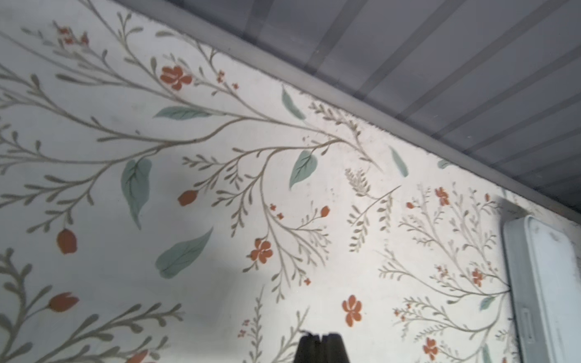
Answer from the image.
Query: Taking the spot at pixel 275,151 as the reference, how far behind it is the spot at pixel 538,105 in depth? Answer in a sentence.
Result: Behind the spot at pixel 275,151, at a greater camera distance, sits the spot at pixel 538,105, by 2.5 inches.
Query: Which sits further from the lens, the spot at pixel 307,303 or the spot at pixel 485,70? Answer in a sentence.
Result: In terms of distance to the camera, between the spot at pixel 485,70 and the spot at pixel 307,303 the larger belongs to the spot at pixel 485,70.
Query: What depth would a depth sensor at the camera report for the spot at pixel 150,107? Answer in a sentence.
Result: Along the camera's viewing axis, the spot at pixel 150,107 is 6.5 inches out.
